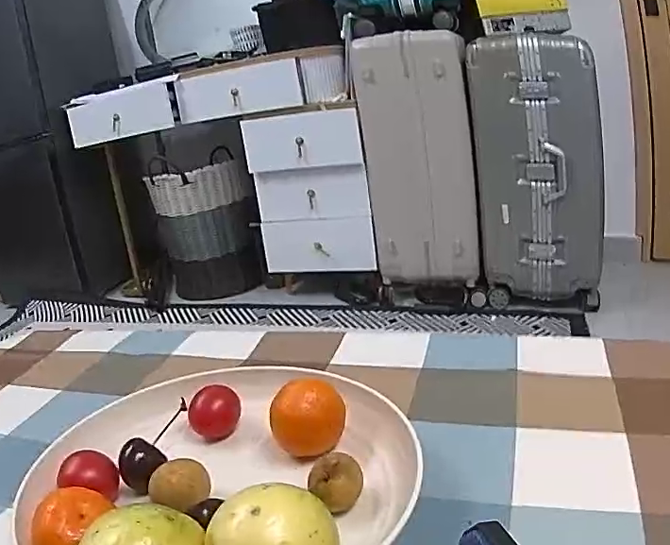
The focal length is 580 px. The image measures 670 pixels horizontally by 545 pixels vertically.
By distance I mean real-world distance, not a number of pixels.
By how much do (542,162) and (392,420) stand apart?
150.3 cm

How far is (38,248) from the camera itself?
2272 millimetres

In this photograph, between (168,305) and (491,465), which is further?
(168,305)

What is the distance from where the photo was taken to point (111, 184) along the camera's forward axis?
2303 millimetres

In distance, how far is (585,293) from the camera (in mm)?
1755

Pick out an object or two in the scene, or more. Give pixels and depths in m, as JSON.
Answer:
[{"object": "white plate", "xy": [393, 468], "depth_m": 0.305}]

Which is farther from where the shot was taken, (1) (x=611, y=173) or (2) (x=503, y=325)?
(1) (x=611, y=173)

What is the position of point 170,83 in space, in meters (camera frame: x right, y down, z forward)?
(-0.547, -0.680, 1.910)

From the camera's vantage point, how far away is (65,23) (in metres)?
2.121

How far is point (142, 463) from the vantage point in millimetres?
307

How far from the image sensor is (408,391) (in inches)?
15.93

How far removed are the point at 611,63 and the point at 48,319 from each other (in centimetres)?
251.4

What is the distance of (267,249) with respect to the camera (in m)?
2.087

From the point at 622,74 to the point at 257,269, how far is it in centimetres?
166.8

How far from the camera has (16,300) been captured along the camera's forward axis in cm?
242.7

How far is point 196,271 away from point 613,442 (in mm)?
1989

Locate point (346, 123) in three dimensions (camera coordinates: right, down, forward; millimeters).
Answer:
(50, -477, 1820)
